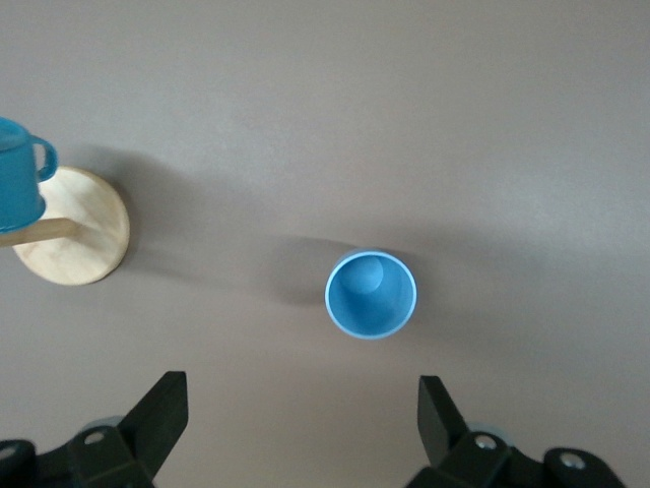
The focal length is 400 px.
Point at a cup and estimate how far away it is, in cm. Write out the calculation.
Pixel: (21, 200)
Endpoints: (28, 132), (28, 225)
Size in pixels = 225 - 132 = 93 px
Actual size ≈ 7.5 cm
Depth = focal length * actual size / size in pixels = 400 * 7.5 / 93 = 32.3 cm
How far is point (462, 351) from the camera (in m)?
0.46
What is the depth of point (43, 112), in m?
0.43
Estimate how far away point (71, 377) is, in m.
0.47
